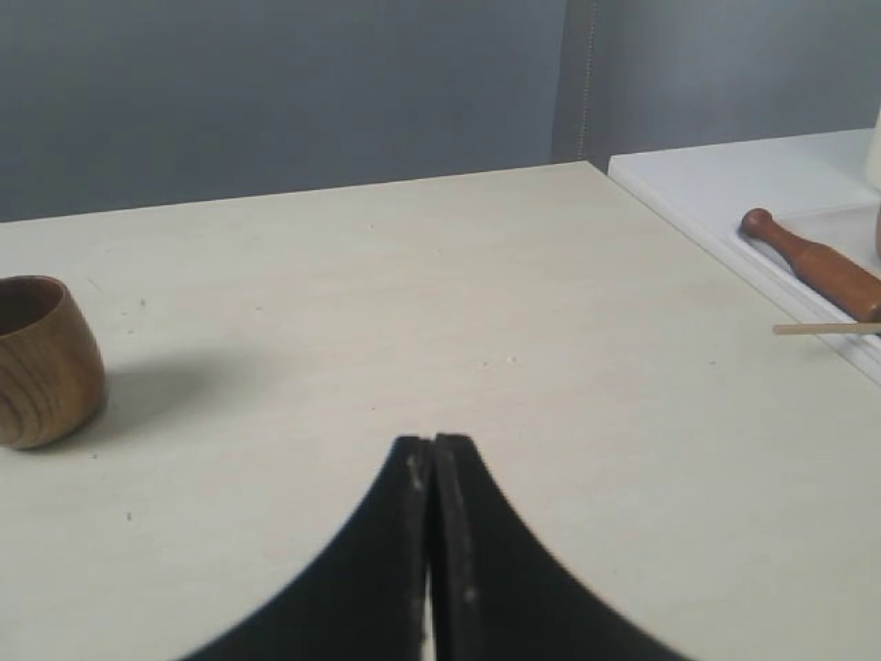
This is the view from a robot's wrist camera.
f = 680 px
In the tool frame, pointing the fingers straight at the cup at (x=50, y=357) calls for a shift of 19.3cm to the left and 7.5cm down.
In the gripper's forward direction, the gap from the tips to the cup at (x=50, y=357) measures 21.6cm.
